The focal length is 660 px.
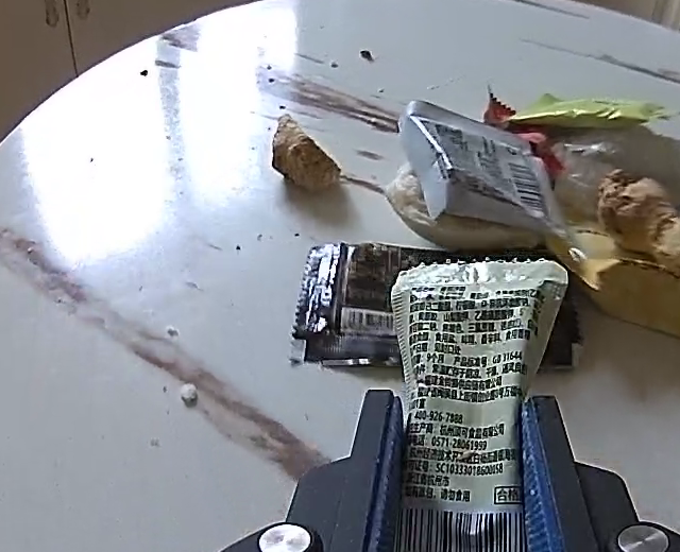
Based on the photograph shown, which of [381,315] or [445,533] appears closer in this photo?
[445,533]

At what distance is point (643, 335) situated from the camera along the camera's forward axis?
21.5 centimetres

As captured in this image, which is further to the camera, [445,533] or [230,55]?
[230,55]

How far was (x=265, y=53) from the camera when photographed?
358mm

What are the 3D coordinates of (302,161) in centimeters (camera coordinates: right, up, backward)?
(-1.5, 4.5, -26.7)

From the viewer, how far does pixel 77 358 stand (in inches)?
8.12

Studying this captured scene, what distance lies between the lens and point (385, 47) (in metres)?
0.37

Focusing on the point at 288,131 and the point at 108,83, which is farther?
the point at 108,83

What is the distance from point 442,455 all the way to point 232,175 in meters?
0.19

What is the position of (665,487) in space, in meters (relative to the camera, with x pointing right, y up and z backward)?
(0.091, -0.062, -0.172)

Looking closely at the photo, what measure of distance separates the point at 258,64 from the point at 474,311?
0.850ft

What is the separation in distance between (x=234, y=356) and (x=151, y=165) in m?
0.11

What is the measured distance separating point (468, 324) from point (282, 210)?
0.14m

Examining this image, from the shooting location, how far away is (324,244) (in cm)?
24.7

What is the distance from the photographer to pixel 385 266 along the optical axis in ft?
0.76

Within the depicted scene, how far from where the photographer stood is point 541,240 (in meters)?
0.23

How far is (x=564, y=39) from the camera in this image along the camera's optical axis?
39.2cm
